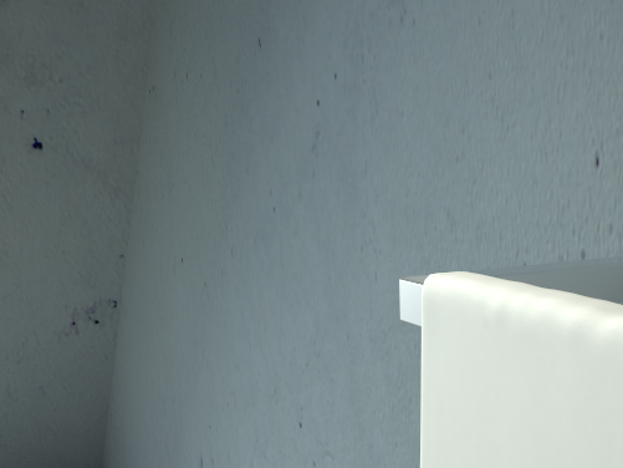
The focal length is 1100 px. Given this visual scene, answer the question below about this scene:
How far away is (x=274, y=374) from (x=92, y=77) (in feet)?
2.49

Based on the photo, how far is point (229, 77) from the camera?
65.0 inches

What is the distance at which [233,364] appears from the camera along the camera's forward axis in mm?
1742

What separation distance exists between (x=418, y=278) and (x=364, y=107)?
53 cm

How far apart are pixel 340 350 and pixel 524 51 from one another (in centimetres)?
52

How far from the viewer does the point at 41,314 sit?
94.3 inches

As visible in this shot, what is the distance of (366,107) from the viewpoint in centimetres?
123

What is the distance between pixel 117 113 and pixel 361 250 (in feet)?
3.22

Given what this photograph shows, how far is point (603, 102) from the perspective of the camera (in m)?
0.84

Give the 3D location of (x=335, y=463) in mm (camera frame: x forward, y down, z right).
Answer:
(1382, 291, 30)

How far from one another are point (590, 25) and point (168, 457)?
1.54 metres

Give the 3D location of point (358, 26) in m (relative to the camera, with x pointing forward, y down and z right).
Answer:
(1.23, -0.23, 0.05)

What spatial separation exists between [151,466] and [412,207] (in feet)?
4.47

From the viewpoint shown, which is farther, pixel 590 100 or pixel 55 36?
pixel 55 36

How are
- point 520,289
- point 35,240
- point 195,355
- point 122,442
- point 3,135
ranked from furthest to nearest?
point 122,442
point 35,240
point 3,135
point 195,355
point 520,289

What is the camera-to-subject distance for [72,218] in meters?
2.25

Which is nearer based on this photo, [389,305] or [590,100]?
[590,100]

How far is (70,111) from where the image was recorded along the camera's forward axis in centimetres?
208

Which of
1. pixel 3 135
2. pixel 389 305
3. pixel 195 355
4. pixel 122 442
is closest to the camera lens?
pixel 389 305

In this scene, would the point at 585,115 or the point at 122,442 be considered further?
the point at 122,442

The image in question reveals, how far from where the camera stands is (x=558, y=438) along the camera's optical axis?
1.85 ft

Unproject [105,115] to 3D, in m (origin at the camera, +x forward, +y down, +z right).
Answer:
(2.11, -0.22, -0.39)

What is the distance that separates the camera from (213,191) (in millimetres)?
1766
